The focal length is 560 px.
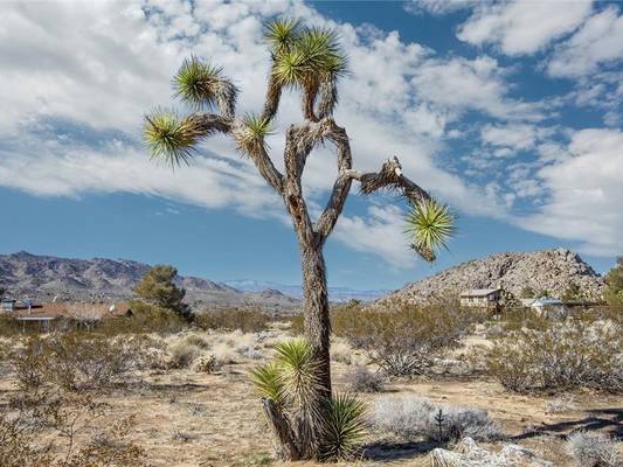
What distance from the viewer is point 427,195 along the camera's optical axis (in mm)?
8286

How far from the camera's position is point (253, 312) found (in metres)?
40.8

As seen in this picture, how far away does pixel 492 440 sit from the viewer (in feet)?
27.3

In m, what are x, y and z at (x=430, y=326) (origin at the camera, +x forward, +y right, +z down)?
(15.72, 3.33, 2.60)

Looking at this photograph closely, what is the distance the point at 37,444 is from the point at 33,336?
7.96 meters

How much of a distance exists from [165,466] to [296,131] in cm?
504

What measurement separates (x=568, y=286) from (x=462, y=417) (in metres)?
62.8

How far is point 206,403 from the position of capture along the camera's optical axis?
12.0 metres

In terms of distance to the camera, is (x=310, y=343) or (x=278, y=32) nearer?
(x=310, y=343)

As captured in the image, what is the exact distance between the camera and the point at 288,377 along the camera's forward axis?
288 inches

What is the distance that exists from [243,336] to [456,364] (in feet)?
52.9

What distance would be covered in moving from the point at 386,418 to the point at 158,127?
593 cm

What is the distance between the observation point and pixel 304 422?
7.28 m

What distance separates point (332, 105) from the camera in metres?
8.67

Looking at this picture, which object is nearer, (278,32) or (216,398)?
(278,32)

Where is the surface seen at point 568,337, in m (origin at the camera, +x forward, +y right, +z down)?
(13.71, 6.23, 2.53)

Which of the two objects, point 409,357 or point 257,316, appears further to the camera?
point 257,316

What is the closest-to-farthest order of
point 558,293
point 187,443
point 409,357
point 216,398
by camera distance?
point 187,443, point 216,398, point 409,357, point 558,293

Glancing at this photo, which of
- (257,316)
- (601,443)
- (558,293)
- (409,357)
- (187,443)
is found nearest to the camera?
(601,443)

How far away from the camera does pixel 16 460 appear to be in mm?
5000

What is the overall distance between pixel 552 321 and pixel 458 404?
22.4 ft

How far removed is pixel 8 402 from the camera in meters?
11.4

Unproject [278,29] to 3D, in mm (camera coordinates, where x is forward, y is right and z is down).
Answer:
(9207, -542, -3368)
